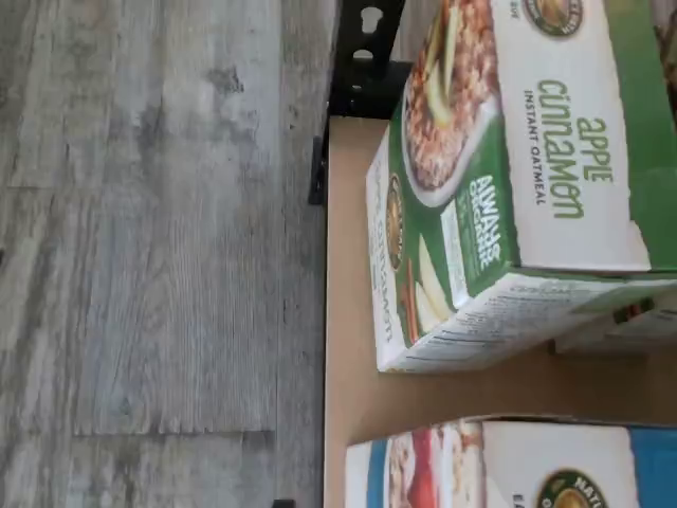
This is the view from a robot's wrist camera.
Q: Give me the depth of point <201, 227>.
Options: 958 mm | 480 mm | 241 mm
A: 480 mm
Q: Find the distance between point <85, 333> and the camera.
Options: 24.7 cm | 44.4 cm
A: 44.4 cm
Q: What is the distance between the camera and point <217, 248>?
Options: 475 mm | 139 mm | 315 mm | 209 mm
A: 475 mm
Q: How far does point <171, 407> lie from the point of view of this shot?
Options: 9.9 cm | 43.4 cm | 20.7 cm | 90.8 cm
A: 43.4 cm
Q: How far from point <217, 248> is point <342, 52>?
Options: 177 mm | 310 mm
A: 177 mm
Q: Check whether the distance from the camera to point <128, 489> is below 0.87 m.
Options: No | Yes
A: Yes
